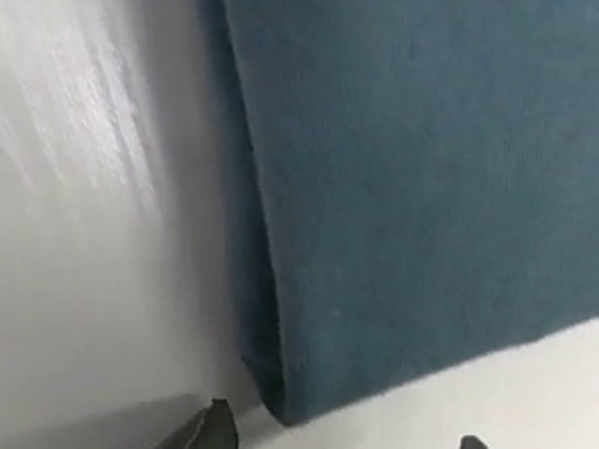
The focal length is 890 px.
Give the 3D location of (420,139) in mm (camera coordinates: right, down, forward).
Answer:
(18, -12, 132)

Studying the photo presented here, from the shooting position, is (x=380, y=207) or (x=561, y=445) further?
(x=561, y=445)

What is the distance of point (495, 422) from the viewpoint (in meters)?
0.180

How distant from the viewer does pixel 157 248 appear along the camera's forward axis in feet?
0.438

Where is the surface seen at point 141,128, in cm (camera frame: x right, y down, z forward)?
(-2.1, -1.3, 12.7)

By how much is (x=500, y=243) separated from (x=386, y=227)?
25 mm

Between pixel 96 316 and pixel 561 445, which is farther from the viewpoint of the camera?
pixel 561 445

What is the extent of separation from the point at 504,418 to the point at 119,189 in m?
0.098

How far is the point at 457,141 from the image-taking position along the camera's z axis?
0.136 meters

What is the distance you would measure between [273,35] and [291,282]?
34 millimetres

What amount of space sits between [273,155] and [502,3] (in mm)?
41

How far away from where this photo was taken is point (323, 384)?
138 millimetres

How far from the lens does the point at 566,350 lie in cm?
18.4

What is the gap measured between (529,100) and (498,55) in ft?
0.036

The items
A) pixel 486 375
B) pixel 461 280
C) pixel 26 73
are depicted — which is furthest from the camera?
pixel 486 375

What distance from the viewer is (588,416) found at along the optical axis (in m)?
0.196

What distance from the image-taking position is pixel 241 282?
0.466 ft

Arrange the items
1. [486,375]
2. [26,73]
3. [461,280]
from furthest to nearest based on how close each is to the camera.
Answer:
[486,375], [461,280], [26,73]

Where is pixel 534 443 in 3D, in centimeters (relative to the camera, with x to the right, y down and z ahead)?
(5.2, 4.8, 18.9)

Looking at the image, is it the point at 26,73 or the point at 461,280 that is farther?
the point at 461,280

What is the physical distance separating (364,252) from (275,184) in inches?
0.73

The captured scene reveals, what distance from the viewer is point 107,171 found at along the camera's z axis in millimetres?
127

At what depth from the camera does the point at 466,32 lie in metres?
0.130
